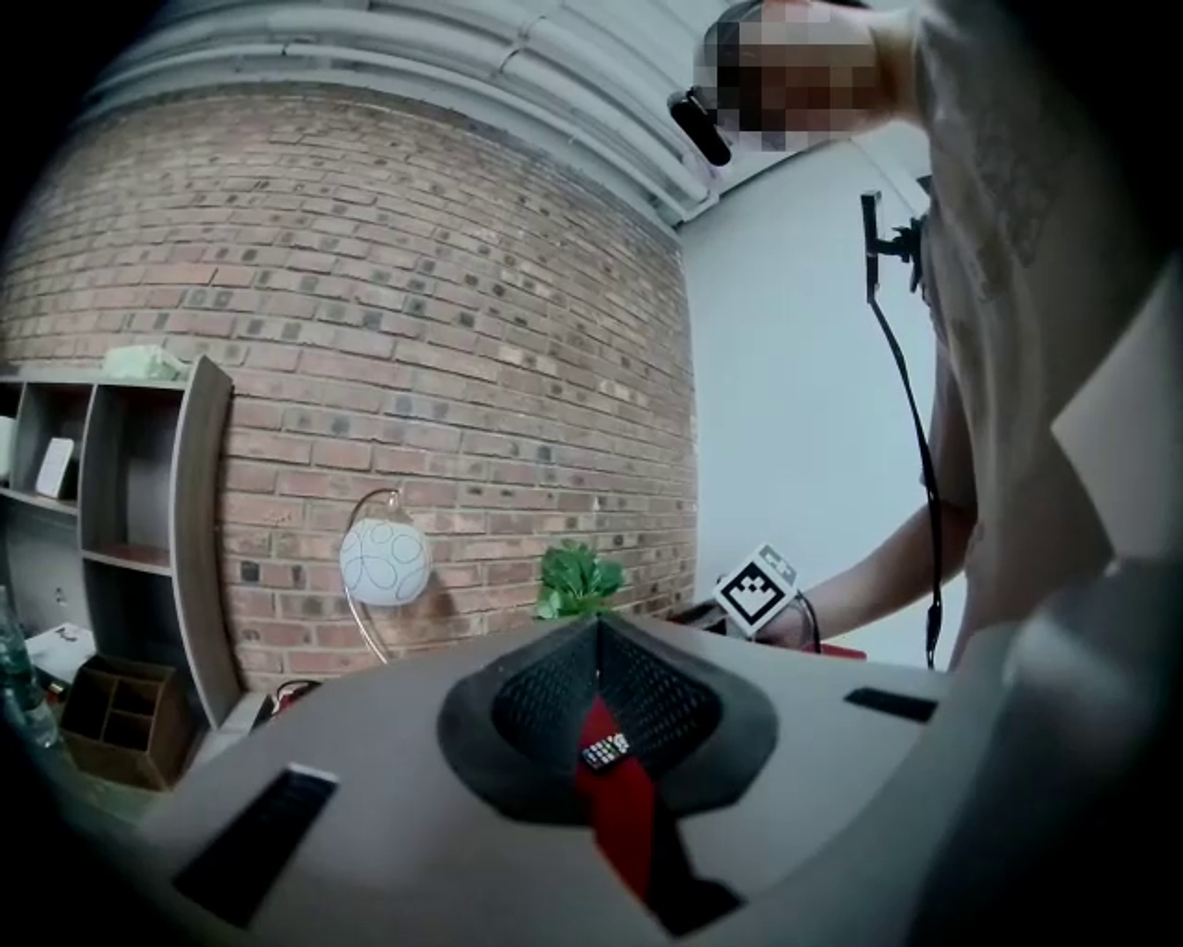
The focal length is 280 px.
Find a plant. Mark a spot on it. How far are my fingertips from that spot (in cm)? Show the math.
Where the fingertips would meet: at (609, 601), depth ~ 11.0 cm
Plant: at (581, 579), depth ~ 58.6 cm
Forward = object depth - fingertip depth = 58.6 - 11.0 = 47.6 cm
Right of the fingertips ~ -2.8 cm
Down from the fingertips ~ 17.9 cm
Straight-line distance = sqrt(forward**2 + right**2 + down**2) = sqrt(47.6**2 + (-2.8)**2 + 17.9**2) = 50.9 cm
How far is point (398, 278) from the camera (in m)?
0.49
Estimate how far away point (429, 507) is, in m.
0.53
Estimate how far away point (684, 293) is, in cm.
122.5
